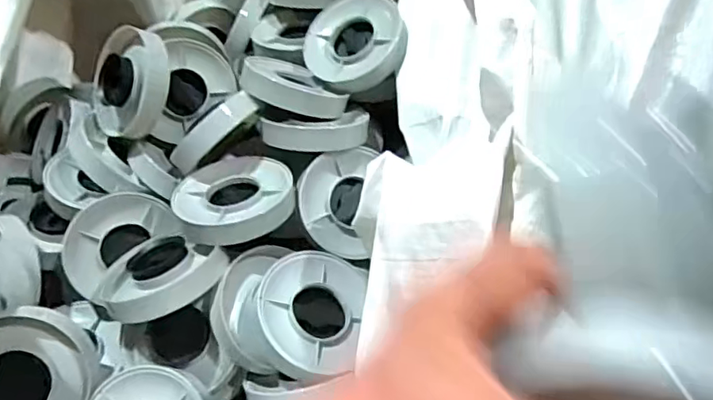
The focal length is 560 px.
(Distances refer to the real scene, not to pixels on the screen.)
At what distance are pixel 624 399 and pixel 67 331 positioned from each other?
2.188ft

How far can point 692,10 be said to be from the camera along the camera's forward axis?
1.845ft

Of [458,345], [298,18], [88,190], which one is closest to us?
[458,345]

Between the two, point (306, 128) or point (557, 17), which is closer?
point (557, 17)

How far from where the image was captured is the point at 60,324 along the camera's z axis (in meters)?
0.678

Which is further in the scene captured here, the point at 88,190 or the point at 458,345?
the point at 88,190

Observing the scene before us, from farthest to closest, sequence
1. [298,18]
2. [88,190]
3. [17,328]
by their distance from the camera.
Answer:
[298,18]
[88,190]
[17,328]

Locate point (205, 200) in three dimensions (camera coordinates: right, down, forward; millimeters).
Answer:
(-200, 0, 750)

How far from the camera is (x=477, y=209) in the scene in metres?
0.567

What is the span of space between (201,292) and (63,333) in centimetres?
16.4

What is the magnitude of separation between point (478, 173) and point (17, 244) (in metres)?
0.573

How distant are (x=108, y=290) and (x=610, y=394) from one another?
67.4 cm

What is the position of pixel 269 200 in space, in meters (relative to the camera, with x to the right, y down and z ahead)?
(-0.113, 0.001, 0.732)

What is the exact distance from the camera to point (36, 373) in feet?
2.188

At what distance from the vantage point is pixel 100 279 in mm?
746

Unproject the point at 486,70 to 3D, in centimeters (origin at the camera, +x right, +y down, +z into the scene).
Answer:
(14.5, -14.4, 62.2)

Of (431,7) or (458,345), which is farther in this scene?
(431,7)

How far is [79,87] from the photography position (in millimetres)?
1079

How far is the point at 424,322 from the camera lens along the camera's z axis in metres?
0.203

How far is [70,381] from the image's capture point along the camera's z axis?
68.7 cm

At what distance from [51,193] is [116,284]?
0.196m

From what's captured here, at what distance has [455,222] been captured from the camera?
0.567m

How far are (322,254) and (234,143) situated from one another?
0.260 meters
